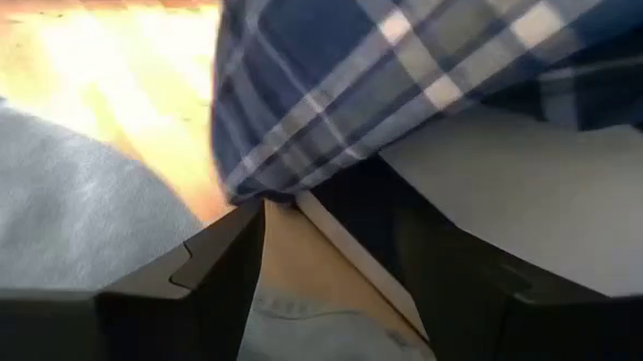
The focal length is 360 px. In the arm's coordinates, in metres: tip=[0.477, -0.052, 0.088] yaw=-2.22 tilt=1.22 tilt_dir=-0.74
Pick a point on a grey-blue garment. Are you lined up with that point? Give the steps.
Grey-blue garment: at (64, 214)
Spot straight below the gripper: (272, 348)
Offset right in the image ≈ -0.119 m
Offset up in the image ≈ 0.056 m
Image right, in the arm's axes = (cos(yaw), sin(yaw)) = (cos(-2.22), sin(-2.22)) = (-0.605, -0.797)
Image up, in the arm's axes = (-sin(yaw), cos(yaw)) = (0.797, -0.605)
Move = offset right × image right + offset up × image up = -0.119 × (-0.605, -0.797) + 0.056 × (0.797, -0.605) = (0.117, 0.061) m
Goal = tip + move = (0.477, -0.052) + (0.117, 0.061) = (0.594, 0.009) m
Distance to move = √(0.117² + 0.061²) = 0.132 m
Lined up (within 0.02 m)? 0.132 ≥ 0.02, so no
